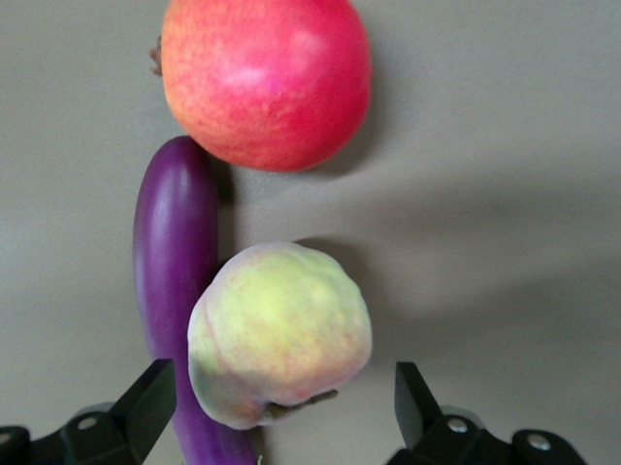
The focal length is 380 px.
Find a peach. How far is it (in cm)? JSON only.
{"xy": [278, 331], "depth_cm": 13.1}
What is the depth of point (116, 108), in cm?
20.0
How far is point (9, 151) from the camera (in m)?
0.216
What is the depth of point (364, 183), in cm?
18.4
